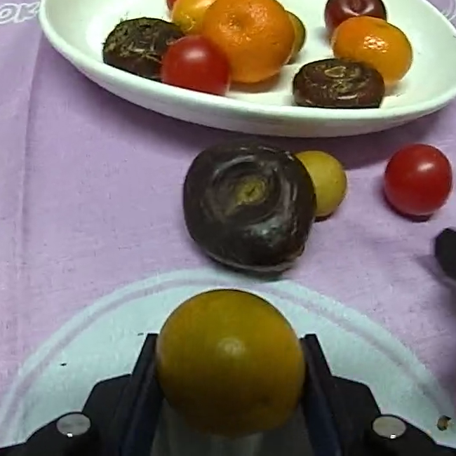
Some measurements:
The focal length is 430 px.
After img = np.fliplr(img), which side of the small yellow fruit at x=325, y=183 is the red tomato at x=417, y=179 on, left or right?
Left.
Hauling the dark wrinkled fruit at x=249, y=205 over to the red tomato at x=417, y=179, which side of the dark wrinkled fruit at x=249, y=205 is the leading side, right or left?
Right.
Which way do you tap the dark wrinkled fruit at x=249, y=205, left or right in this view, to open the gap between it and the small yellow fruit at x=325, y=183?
Left.
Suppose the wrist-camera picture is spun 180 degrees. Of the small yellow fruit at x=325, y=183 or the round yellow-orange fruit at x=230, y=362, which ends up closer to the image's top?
The round yellow-orange fruit.
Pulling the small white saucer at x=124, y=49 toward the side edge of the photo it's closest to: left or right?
Left.
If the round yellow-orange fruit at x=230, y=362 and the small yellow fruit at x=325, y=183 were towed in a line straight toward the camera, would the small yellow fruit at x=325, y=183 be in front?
No.
